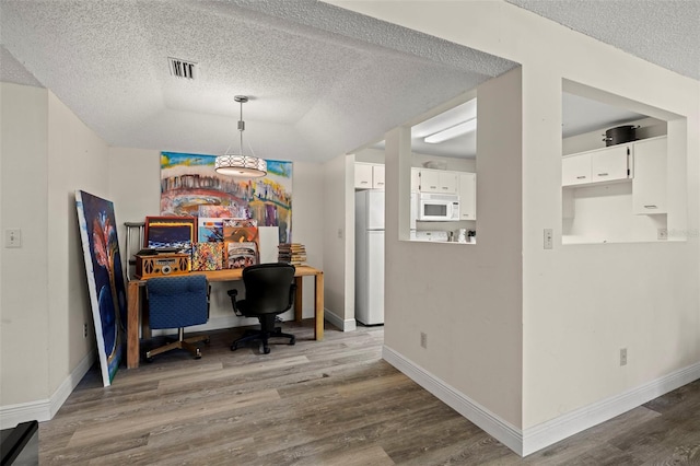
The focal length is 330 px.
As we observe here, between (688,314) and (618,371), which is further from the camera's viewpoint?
(688,314)

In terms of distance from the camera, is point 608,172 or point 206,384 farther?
point 608,172

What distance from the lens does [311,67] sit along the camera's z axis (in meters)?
2.54

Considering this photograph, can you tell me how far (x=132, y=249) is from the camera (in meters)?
3.85

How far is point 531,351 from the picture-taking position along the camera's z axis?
192cm

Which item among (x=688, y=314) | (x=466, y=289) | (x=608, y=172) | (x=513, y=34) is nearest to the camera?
(x=513, y=34)

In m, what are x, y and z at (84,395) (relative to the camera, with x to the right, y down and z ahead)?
(-2.02, 1.24, 2.54)

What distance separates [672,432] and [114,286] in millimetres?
4555

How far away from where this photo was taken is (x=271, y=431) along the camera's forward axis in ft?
6.89

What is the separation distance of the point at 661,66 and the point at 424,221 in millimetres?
3109

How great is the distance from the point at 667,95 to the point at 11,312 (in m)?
4.88

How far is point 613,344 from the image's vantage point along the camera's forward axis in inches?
89.7

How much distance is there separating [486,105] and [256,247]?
10.5 ft

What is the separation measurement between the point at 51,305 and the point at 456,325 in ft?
9.21

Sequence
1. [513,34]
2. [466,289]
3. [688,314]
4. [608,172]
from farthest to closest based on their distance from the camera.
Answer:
[608,172]
[688,314]
[466,289]
[513,34]

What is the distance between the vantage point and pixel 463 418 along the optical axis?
2254 millimetres

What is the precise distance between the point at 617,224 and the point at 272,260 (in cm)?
427

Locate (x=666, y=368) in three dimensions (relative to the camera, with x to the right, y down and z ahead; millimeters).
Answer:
(2455, 1047, 2586)

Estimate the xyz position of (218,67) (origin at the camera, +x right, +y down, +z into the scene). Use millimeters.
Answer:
(-990, -1245, 2506)

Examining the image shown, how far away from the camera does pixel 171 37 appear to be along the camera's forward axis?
212cm

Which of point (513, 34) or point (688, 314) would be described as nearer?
point (513, 34)

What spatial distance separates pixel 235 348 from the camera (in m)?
3.50

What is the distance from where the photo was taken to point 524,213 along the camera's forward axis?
190 centimetres
